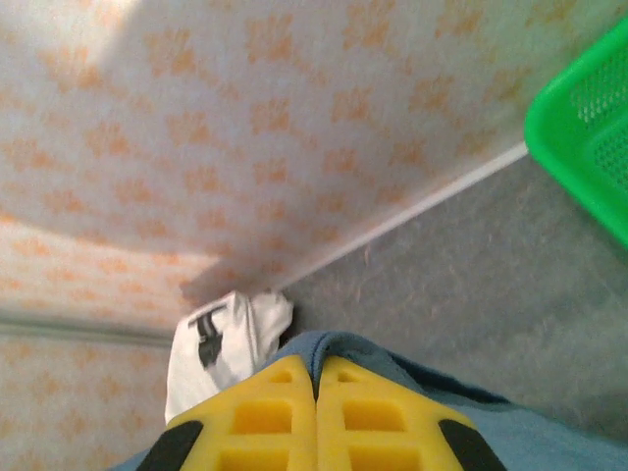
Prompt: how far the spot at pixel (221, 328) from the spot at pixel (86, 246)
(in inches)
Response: about 10.0 inches

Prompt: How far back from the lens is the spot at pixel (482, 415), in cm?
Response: about 21.9 centimetres

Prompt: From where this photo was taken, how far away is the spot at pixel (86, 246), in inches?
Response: about 23.8 inches

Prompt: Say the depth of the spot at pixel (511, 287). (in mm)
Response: about 475 millimetres

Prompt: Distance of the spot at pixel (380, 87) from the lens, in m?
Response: about 0.428 metres

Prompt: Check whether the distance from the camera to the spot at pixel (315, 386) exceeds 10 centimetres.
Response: no

